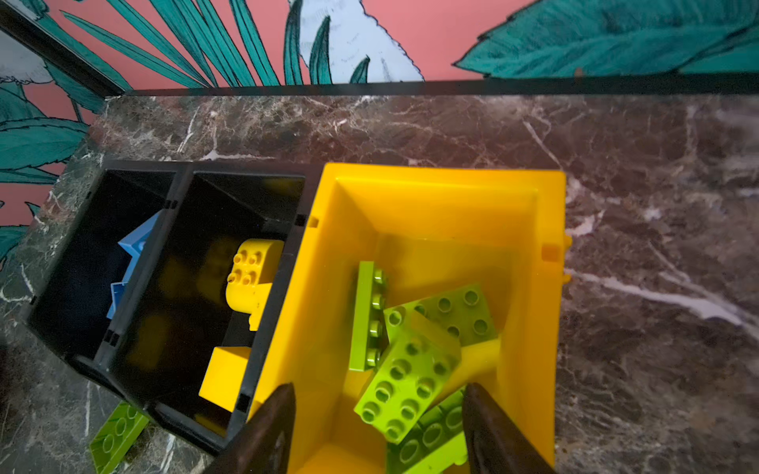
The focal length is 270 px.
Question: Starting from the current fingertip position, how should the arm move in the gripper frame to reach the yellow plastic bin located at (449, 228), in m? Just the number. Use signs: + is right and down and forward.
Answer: (0.048, -0.021, 0.093)

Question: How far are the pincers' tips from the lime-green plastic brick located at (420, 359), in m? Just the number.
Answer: 0.049

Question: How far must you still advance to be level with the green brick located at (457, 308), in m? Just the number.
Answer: 0.063

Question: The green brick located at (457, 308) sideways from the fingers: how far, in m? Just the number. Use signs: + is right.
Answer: 0.049

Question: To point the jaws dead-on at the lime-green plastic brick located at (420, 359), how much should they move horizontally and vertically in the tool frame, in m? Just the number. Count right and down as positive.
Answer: (0.024, 0.023)

